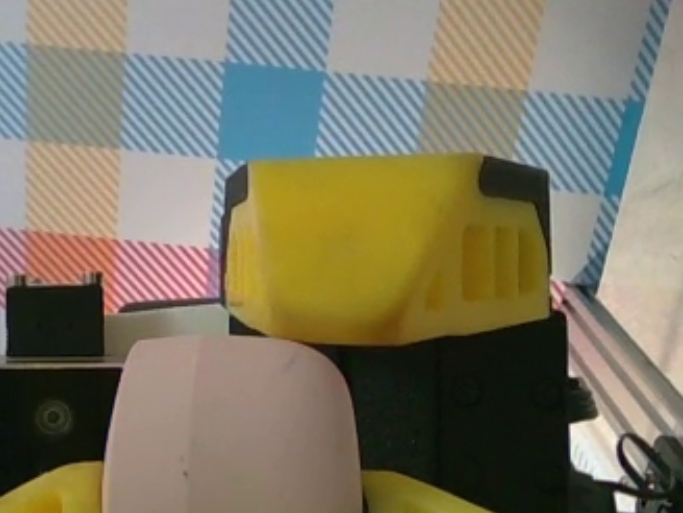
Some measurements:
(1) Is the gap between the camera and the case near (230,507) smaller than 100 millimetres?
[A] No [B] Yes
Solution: B
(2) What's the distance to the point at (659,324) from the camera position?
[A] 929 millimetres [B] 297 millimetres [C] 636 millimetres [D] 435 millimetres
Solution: C
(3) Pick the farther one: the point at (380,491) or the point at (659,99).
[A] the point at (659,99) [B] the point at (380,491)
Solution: A
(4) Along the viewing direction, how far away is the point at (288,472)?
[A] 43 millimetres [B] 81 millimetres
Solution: B
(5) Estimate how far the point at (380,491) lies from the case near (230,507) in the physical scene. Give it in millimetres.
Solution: 18 millimetres.
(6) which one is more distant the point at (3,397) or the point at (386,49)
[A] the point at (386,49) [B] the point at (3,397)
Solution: A
